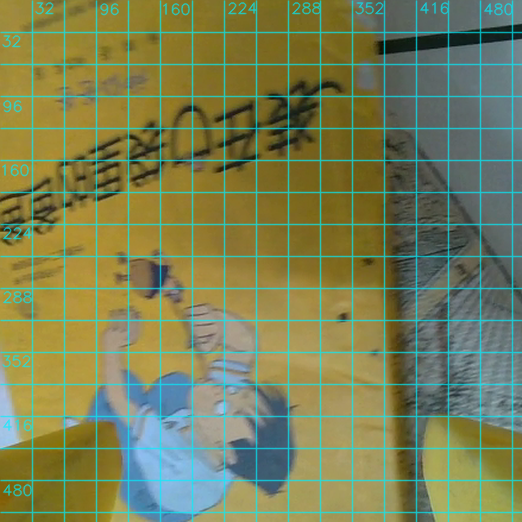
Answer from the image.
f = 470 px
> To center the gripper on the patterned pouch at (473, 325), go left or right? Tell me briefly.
I'd say right.
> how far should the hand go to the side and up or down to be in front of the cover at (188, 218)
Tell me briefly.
22 millimeters left and 27 millimeters up should do it.
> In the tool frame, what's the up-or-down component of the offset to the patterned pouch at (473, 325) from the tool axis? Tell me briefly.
That's 6 millimeters up, gripper frame.
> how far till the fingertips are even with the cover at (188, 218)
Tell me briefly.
55 millimeters in the pointing direction.
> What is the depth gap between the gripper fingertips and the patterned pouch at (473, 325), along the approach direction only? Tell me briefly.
34 millimeters from the fingertips.
